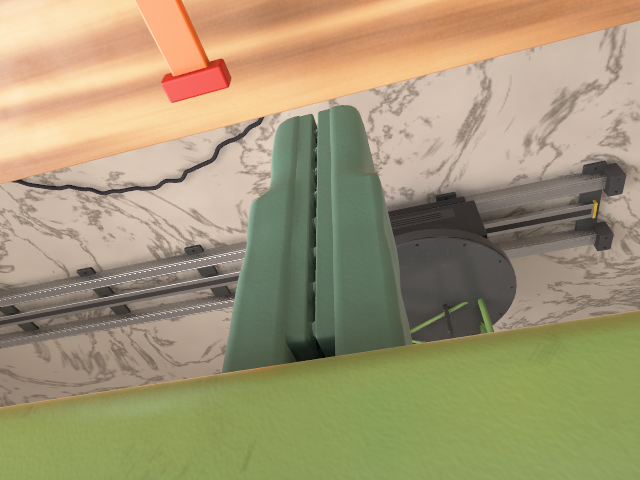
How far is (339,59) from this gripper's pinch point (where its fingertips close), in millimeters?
242

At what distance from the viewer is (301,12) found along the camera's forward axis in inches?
13.25

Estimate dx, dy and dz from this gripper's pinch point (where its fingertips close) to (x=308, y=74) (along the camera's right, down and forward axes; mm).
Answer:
(-11, -93, 227)

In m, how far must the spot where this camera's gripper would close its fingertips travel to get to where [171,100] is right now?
0.210

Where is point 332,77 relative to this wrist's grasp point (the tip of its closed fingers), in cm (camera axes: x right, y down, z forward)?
(0.8, -9.1, 22.9)

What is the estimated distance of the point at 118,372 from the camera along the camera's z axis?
2.083 meters

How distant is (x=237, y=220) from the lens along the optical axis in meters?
1.455

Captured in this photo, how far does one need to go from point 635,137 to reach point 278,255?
4.824 ft

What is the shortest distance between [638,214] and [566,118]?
0.473m

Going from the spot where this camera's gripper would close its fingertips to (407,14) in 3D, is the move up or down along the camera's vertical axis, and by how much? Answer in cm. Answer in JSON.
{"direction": "up", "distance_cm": 12.6}

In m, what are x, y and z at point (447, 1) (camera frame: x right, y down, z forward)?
(0.091, -0.171, 0.331)

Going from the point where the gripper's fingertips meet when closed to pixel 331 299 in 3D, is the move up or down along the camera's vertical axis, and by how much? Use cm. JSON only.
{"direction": "down", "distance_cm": 4.8}

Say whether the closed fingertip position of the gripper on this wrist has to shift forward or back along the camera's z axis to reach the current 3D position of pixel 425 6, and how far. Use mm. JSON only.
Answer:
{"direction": "forward", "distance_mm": 192}

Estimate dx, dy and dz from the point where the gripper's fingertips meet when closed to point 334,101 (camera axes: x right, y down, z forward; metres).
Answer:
(0.035, -0.314, 1.037)

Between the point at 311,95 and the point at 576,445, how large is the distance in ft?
1.212

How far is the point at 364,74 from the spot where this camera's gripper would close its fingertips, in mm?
248

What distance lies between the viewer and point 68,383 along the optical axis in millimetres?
2152

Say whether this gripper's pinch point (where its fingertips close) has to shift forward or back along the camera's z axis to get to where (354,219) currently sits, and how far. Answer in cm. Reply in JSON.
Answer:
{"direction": "back", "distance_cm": 5.6}

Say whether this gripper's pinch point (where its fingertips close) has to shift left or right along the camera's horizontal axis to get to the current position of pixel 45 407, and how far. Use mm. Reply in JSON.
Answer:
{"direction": "left", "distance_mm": 36}

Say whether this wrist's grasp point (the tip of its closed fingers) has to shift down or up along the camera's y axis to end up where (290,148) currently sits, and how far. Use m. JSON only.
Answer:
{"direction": "down", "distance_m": 0.017}
